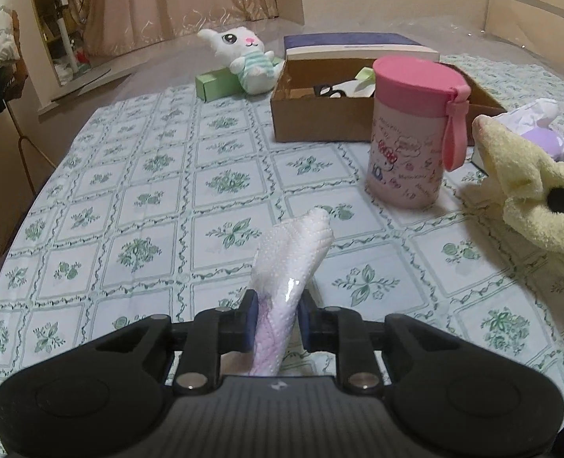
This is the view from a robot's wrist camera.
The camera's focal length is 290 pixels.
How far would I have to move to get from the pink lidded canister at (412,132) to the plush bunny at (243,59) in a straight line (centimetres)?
around 38.9 cm
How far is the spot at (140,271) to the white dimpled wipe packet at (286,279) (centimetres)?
around 18.2 cm
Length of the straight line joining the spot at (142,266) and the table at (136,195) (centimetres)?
around 12.4 cm
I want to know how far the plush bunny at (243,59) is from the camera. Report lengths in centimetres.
around 48.1 cm
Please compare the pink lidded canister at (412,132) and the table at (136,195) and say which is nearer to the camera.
the pink lidded canister
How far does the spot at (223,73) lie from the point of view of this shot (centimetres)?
around 53.1 cm
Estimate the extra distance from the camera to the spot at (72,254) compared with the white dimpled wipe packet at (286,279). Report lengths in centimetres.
around 14.2 cm
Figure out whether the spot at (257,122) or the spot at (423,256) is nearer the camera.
the spot at (423,256)
